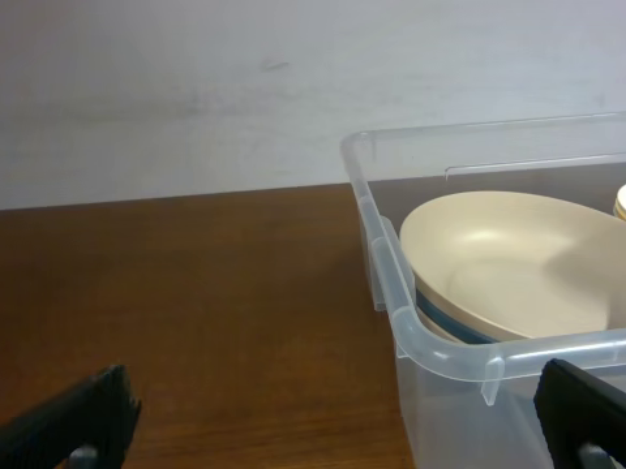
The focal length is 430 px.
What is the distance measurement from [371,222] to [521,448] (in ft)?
0.537

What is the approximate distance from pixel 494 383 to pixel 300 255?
1.090ft

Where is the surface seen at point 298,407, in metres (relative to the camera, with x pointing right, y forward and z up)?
(-0.010, 0.294, -0.120)

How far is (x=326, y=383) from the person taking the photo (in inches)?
12.12

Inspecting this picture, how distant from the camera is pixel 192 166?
61.9cm

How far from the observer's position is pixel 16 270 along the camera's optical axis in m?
0.495

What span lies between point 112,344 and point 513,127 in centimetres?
39.8

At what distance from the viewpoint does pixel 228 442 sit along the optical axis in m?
0.276

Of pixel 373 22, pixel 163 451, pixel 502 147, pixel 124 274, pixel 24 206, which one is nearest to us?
pixel 163 451

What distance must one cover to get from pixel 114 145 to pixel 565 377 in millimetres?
637

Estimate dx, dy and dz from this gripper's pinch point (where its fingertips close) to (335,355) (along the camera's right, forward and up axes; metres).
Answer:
(0.013, 0.236, -0.060)

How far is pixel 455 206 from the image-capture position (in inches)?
14.40

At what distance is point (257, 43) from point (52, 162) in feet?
1.110

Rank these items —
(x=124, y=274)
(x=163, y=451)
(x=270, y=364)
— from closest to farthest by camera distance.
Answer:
1. (x=163, y=451)
2. (x=270, y=364)
3. (x=124, y=274)

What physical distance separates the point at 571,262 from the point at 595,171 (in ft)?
0.347

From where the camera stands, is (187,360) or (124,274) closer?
(187,360)

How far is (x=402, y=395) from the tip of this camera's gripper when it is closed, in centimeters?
20.9

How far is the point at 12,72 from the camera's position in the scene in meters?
0.564

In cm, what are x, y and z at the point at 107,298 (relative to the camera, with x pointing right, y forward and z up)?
(-20.1, 42.8, -6.3)

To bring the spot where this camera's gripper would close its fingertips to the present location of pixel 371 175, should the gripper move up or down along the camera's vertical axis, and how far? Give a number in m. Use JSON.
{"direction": "up", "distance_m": 0.088}

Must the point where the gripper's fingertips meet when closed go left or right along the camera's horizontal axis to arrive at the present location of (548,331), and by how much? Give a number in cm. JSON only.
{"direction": "right", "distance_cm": 16.3}

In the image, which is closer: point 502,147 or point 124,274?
point 502,147

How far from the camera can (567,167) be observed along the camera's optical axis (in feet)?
1.268

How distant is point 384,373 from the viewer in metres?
0.310

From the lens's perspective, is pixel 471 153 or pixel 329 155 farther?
pixel 329 155

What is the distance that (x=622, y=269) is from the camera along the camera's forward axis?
32.2 cm

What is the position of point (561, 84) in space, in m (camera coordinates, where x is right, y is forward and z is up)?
(0.340, 0.553, 0.206)
